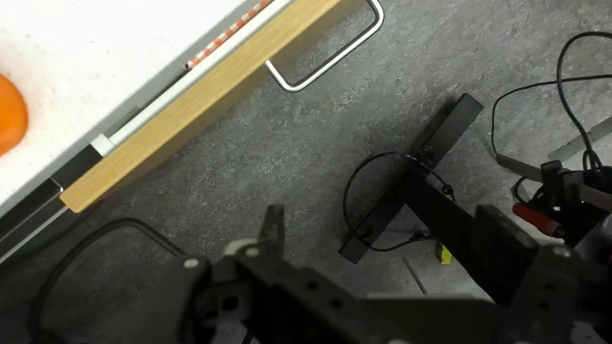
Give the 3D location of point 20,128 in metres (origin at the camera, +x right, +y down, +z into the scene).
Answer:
(-0.158, -0.024, 0.193)

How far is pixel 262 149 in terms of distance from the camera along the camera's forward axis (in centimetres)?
109.7

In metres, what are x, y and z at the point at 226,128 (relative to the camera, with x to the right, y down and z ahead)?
(-0.249, -0.138, 1.076)

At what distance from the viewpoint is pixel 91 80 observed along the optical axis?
0.20m

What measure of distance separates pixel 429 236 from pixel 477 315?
1.15 metres

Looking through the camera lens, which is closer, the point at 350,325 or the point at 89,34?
the point at 350,325

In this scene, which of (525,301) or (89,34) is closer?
(525,301)

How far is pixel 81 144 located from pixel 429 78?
1.02 meters

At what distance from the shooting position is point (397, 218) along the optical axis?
1164mm

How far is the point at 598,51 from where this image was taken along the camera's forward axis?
1.06 meters

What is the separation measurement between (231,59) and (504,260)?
0.631ft

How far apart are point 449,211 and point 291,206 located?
0.54 metres

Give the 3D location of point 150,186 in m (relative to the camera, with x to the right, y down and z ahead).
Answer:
(-0.500, 0.043, 1.118)

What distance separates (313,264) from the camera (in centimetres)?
120.5

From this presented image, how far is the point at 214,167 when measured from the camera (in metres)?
1.11

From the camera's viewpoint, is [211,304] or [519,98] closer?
[211,304]

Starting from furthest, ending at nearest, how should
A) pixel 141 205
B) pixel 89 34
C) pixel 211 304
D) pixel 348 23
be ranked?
pixel 141 205
pixel 348 23
pixel 89 34
pixel 211 304

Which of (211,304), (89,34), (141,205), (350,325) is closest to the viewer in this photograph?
(350,325)

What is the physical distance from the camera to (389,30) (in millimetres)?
1013

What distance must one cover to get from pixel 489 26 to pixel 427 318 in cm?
115.6

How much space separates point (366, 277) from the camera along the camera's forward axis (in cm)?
122.6

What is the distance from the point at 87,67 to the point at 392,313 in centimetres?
20.1

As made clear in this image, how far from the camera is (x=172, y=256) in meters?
1.19
